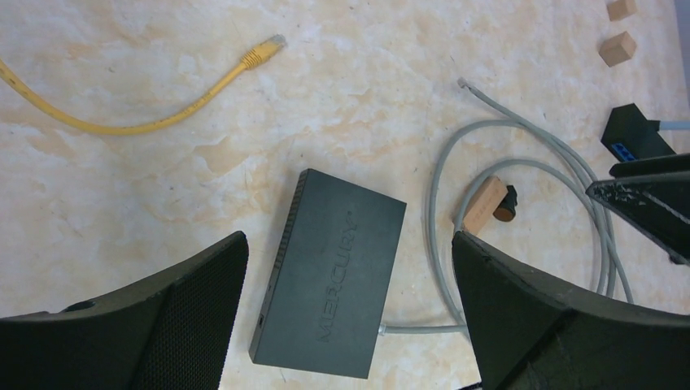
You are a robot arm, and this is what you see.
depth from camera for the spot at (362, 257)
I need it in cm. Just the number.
30.7
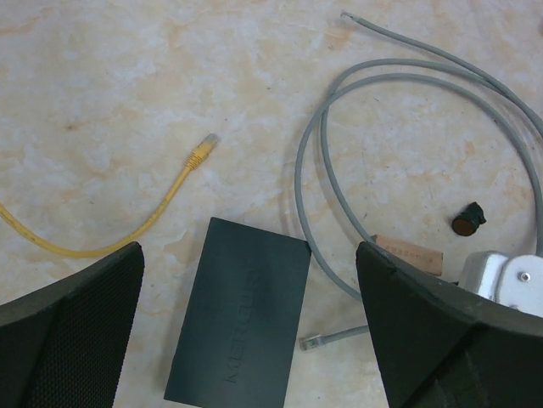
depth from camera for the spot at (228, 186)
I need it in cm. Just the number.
37.6
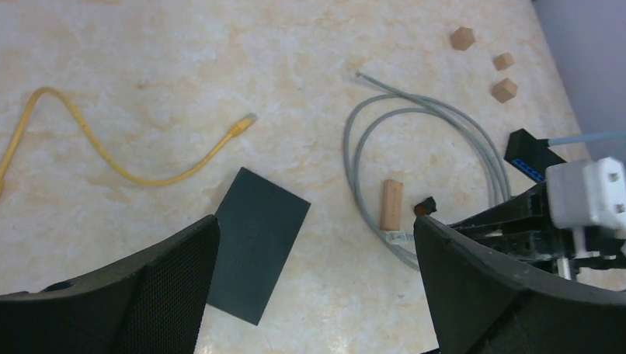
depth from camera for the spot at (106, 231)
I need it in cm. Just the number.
36.9
